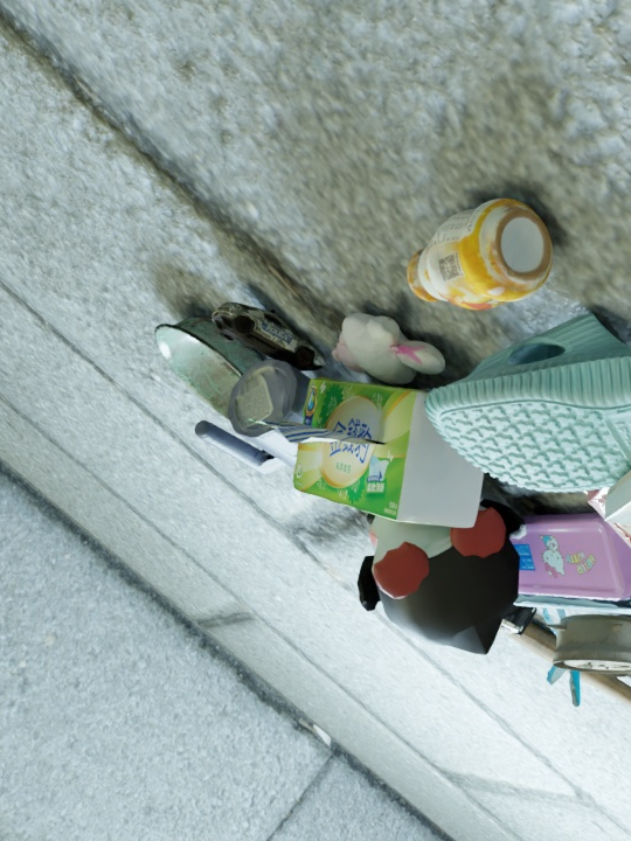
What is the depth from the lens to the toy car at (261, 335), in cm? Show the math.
Edge pixels: (215, 309), (324, 364)
Real size parallel to the image plane: about 11.4 cm
Size in the image = sqrt((324 - 215)^2 + (364 - 309)^2) = 122 px
Focal length: about 1070 px
Distance from the camera = focal length * real size / size in the image = 1070 * 11.4 / 122 = 100.0 cm
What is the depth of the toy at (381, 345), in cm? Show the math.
Edge pixels: (339, 332), (443, 370)
Real size parallel to the image plane: about 9.0 cm
Size in the image = sqrt((443 - 339)^2 + (370 - 332)^2) = 111 px
Distance from the camera = focal length * real size / size in the image = 1070 * 9.0 / 111 = 86.8 cm
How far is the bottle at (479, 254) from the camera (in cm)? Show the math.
Edge pixels: (407, 265), (552, 265)
Real size parallel to the image plane: about 9.2 cm
Size in the image = 552 - 407 = 145 px
Distance from the camera = focal length * real size / size in the image = 1070 * 9.2 / 145 = 67.9 cm
